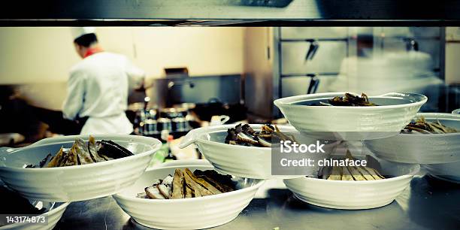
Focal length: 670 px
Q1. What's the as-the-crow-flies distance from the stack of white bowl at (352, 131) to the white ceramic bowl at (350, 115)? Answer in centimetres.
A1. 3.0

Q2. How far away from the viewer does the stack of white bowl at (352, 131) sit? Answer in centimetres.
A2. 104.1

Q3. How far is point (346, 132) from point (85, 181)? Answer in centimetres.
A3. 40.6

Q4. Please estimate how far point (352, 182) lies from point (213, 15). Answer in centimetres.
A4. 34.4

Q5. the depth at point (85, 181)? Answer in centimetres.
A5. 95.8

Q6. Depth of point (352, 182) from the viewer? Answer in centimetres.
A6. 106.1

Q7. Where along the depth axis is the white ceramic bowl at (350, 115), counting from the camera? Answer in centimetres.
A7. 102.6

